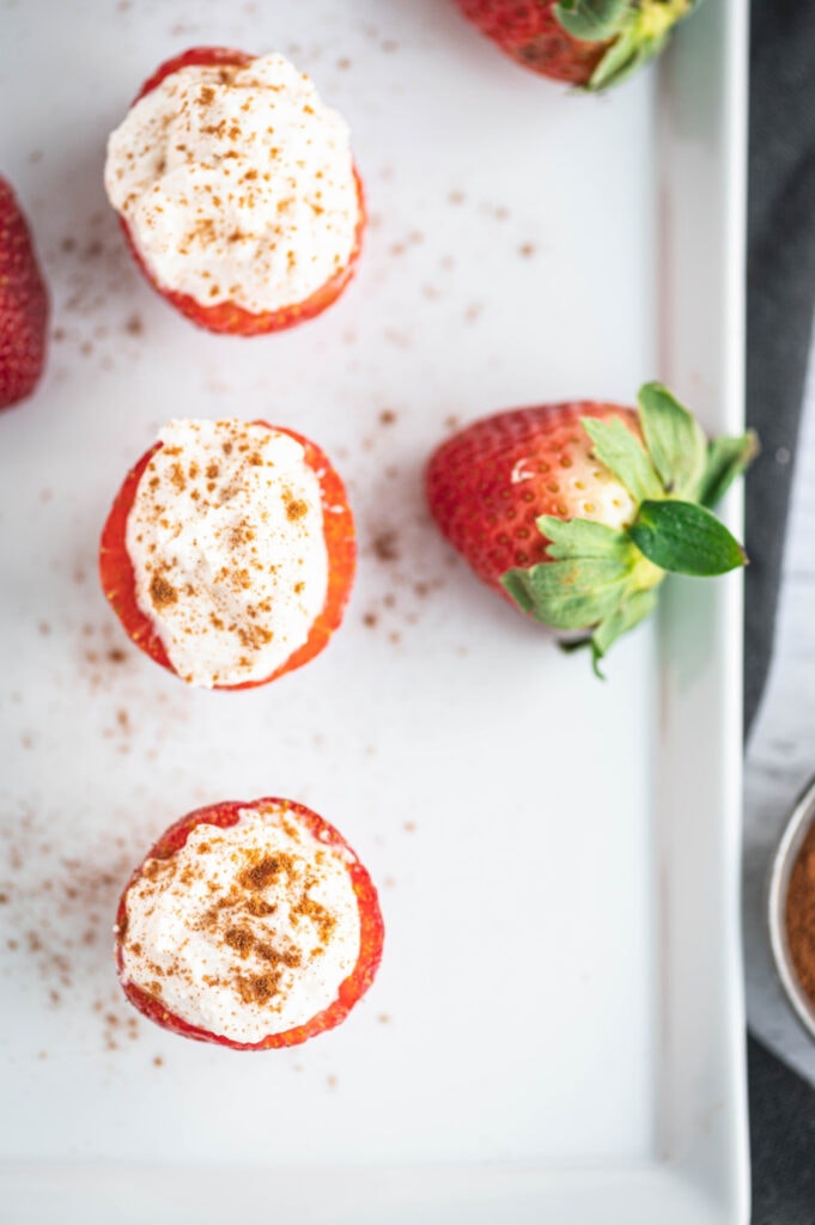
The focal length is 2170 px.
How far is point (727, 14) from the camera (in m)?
0.343
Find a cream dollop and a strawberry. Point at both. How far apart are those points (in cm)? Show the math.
Cream dollop: at (227, 548), depth ≈ 31.3 cm
Strawberry: at (589, 506), depth ≈ 31.7 cm
Offset across the image ≈ 5.3 cm
Depth offset = 31.7 − 31.3 = 0.4 cm
Distance = √(offset across the image² + depth offset²) = √(5.3² + 0.4²) = 5.3 cm
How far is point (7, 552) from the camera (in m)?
0.341
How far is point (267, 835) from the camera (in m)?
0.316
